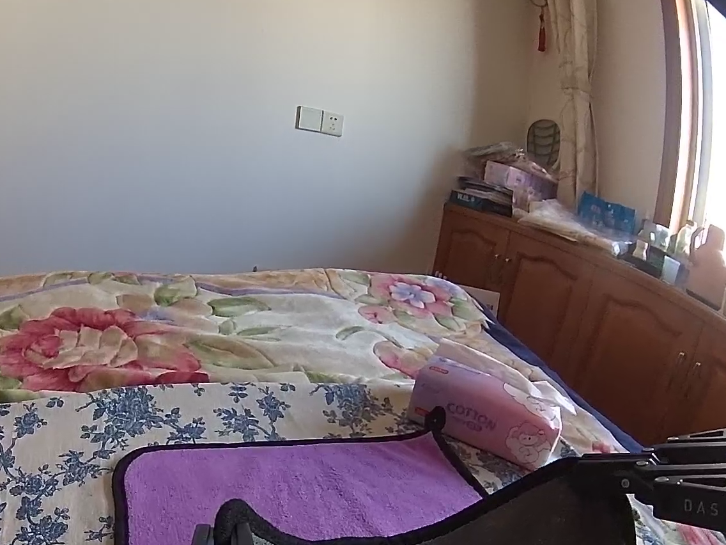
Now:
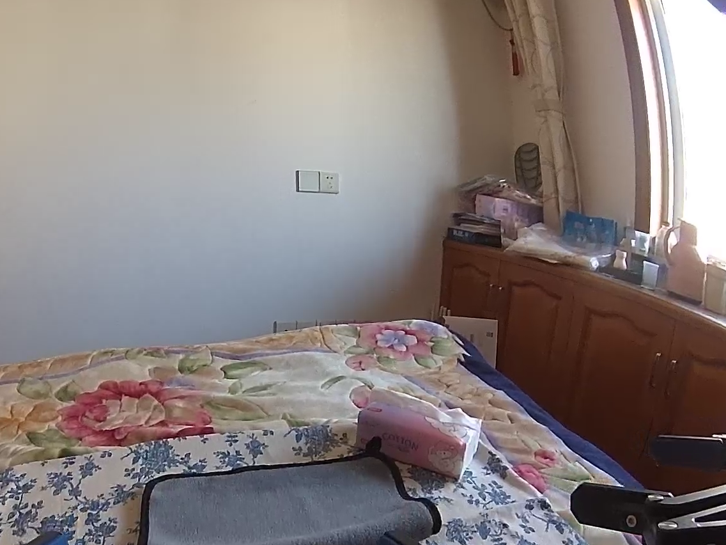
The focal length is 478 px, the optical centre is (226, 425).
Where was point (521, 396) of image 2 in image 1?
[555, 377]
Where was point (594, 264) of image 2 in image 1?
[615, 249]
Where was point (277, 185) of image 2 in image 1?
[275, 121]
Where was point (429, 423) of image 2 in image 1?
[512, 396]
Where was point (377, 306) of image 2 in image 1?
[366, 261]
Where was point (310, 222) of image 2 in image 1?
[306, 164]
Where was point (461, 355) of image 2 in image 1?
[485, 321]
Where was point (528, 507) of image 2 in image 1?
hidden
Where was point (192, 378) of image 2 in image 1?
[171, 311]
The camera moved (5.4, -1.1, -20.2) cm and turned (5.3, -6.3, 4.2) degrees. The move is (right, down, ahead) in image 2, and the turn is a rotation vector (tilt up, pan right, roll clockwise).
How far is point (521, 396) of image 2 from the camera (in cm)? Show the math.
In image 1: (555, 377)
Lens distortion: too large to triangulate
Depth by eye ≈ 83.4 cm
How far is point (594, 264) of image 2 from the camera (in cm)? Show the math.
In image 1: (615, 249)
Lens distortion: too large to triangulate
Depth by eye ≈ 107.1 cm
